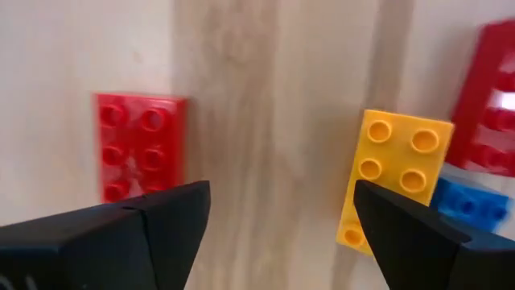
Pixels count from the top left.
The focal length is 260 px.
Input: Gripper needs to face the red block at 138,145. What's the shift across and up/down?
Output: Approximately 5.8 cm left and 2.1 cm up.
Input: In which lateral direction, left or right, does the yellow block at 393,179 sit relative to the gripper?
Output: That's right.
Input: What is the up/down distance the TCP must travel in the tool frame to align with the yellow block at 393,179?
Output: Should be 0.6 cm up.
